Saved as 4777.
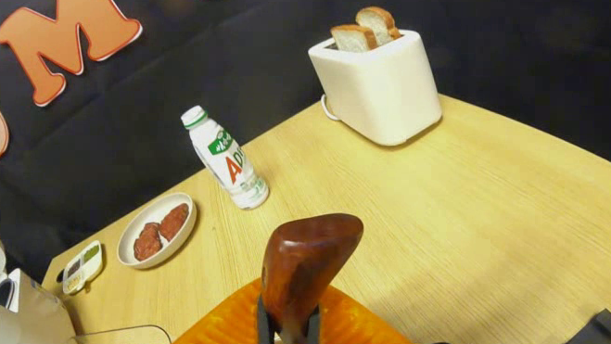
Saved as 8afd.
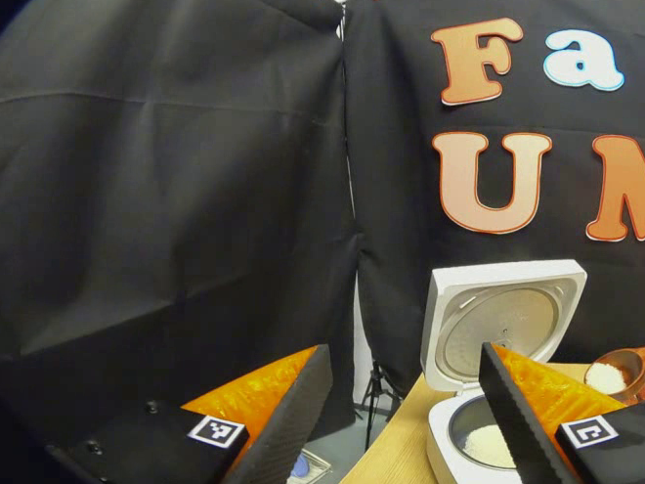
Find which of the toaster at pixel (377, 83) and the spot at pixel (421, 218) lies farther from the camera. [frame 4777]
toaster at pixel (377, 83)
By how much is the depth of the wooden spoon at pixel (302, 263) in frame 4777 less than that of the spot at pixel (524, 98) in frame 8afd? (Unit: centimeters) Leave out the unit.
53.3
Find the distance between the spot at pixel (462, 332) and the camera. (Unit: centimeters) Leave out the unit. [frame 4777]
17.5
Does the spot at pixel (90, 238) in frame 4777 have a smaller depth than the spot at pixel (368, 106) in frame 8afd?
Yes.
